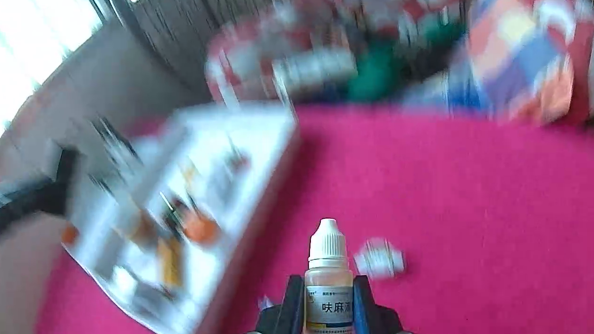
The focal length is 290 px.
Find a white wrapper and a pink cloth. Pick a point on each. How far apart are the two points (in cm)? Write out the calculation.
White wrapper: pixel (380, 259), depth ≈ 24.3 cm
Pink cloth: pixel (519, 243), depth ≈ 22.2 cm
Gap across the image ≈ 13.1 cm
Depth gap = 24.3 − 22.2 = 2.1 cm
Straight-line distance = √(gap across the image² + depth gap²) = √(13.1² + 2.1²) = 13.3 cm
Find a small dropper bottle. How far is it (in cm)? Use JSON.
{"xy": [328, 295], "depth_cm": 10.6}
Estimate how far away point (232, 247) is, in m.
0.279
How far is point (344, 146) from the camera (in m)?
0.344
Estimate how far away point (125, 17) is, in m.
0.366
